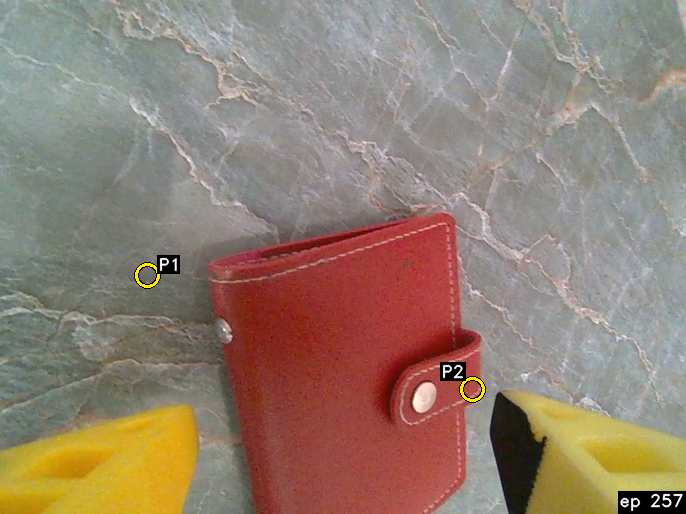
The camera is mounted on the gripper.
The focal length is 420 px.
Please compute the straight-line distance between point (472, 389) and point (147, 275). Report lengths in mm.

104

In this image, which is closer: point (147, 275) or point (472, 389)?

point (147, 275)

